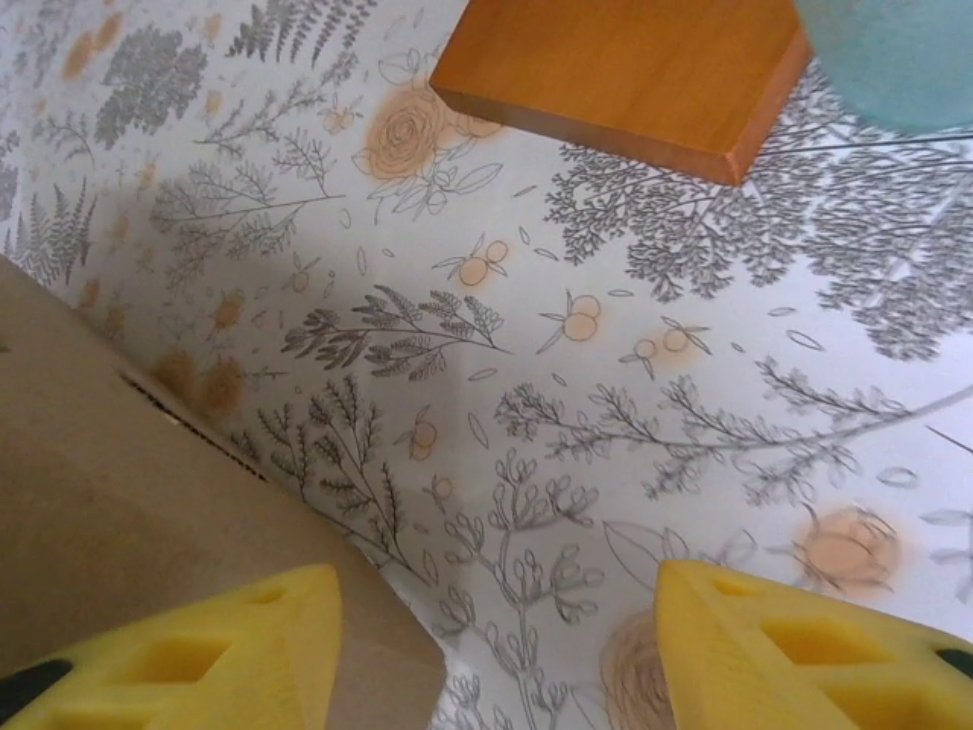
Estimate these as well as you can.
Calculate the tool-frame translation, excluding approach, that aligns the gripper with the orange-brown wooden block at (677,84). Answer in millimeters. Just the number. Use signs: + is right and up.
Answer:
(53, 73)
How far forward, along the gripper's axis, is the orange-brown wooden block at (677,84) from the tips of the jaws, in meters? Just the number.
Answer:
0.12
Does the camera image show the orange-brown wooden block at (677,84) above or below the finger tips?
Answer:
above
